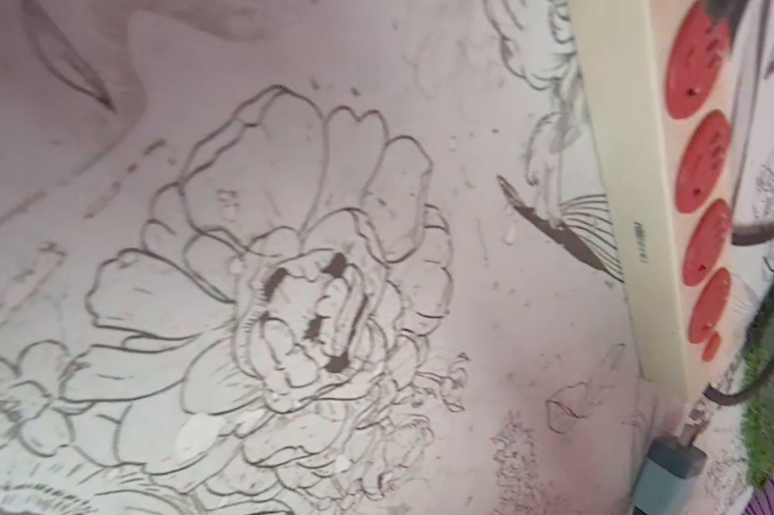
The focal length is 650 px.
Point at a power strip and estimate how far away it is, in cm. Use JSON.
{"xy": [659, 60], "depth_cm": 19.8}
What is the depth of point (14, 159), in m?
0.113
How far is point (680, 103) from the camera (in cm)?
21.5
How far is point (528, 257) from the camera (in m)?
0.240
